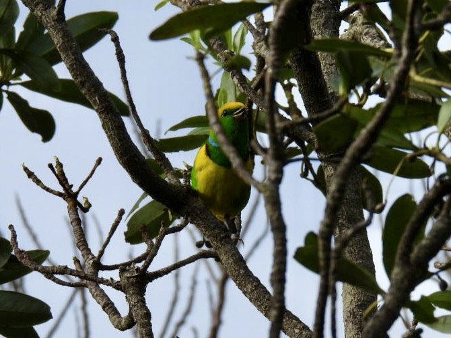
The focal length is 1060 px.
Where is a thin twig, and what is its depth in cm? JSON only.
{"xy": [180, 264], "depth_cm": 67.1}
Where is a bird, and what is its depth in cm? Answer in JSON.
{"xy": [221, 169], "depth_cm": 89.8}
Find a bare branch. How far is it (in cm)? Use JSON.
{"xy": [136, 116], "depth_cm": 65.8}
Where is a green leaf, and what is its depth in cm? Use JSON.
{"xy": [72, 95], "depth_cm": 76.7}
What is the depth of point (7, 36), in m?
0.741
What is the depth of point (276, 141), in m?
0.459
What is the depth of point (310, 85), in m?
0.658
